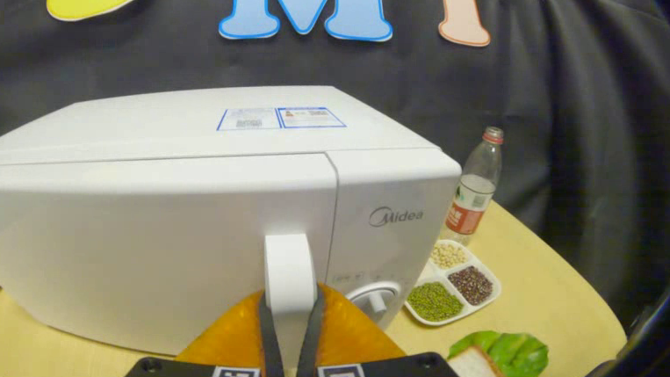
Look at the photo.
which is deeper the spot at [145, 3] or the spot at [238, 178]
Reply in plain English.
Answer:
I'd go with the spot at [145, 3].
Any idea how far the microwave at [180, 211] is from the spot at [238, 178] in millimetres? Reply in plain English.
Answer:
Around 33 mm, point to point.
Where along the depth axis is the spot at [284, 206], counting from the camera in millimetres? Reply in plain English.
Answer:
The depth is 124 mm.
